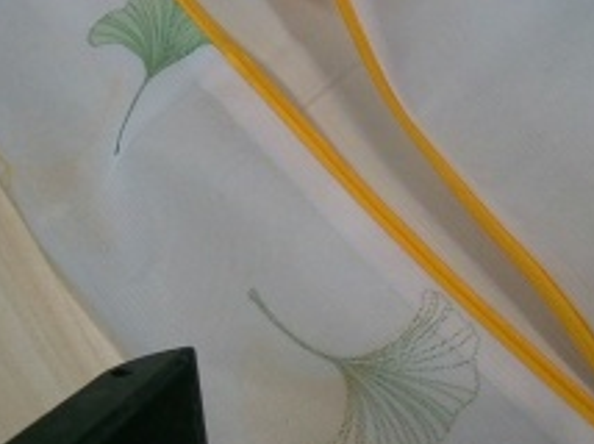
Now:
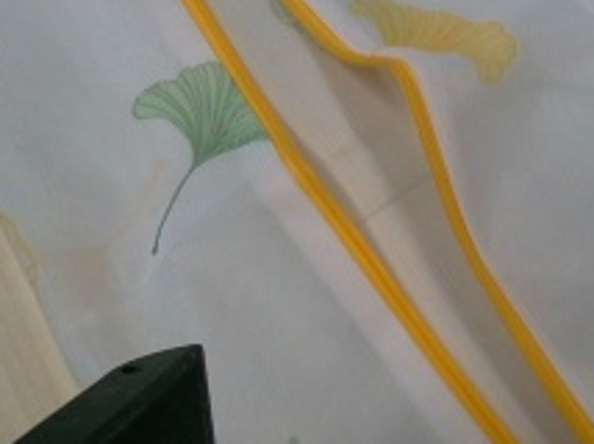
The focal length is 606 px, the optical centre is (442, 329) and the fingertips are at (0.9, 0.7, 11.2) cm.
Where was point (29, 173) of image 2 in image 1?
[0, 104]
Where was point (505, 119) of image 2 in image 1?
[422, 1]
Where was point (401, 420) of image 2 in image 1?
[349, 269]
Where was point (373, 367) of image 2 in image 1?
[320, 225]
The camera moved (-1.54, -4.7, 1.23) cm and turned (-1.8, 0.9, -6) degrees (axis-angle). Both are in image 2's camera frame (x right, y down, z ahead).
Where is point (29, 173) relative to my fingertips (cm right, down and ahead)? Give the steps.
Same point in image 1: (0, 104)
Lens distortion: small
Without the rotation = (0, 104) rotated by (1.8, -0.9, 6) degrees = (7, 32)
Parallax in y = 32 - 173 = -141 px
Pixels from centre = 32 - 329 = -297 px
Depth = (focal length * move down - pixels from centre * move ahead) / parallax = (606 * (-4.7) - (-297) * 1.23) / (-141) = (-2848.2 - (-365.31)) / (-141) = -2482.89 / (-141) = 17.6 cm
Right of the camera: about -12.2 cm
Down from the camera: about -4.6 cm
Offset = (right, down, depth) - fingertips = (-12.2, -4.6, 17.6) - (0.9, 0.7, 11.2) = (-13.1, -5.3, 6.4) cm
If I closed now, would that point be between the fingertips? no
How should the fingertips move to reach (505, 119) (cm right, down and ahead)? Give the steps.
Same point in image 1: (422, 1)
Lens distortion: small
Without the rotation = (422, 1) rotated by (1.8, -0.9, 6) degrees = (448, -25)
Parallax in y = -25 - 119 = -144 px
Pixels from centre = -25 - 329 = -354 px
Depth = (focal length * move down - pixels from centre * move ahead) / parallax = (606 * (-4.7) - (-354) * 1.23) / (-144) = (-2848.2 - (-435.42)) / (-144) = -2412.78 / (-144) = 16.8 cm
Right of the camera = (x - centre x) * depth / focal length = (505 - 442) * 16.8 / 606 = 1.7 cm
Down from the camera = (y - centre y) * depth / focal length = (119 - 329) * 16.8 / 606 = -5.8 cm
Offset = (right, down, depth) - fingertips = (1.7, -5.8, 16.8) - (0.9, 0.7, 11.2) = (0.8, -6.5, 5.6) cm
If I closed now, would that point be between the fingertips? no
